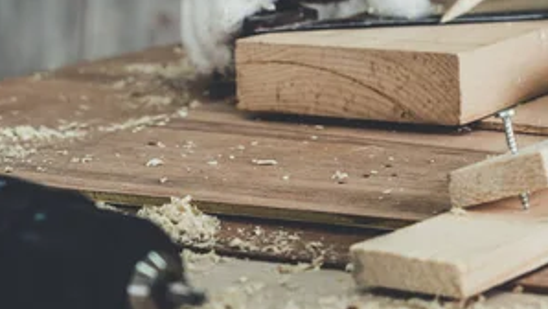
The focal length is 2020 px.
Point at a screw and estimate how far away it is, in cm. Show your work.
Position in the image: (512, 146)
Endpoints: (504, 111), (526, 208)
Size in the image = √((526 − 504)² + (208 − 111)²) = 99 px
Real size ≈ 4.9 cm
Depth = focal length × real size ÷ size in the image = 2020 × 4.9 ÷ 99 = 100.0 cm
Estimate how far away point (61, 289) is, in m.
0.745
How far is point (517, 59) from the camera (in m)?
1.184
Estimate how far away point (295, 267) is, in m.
0.898
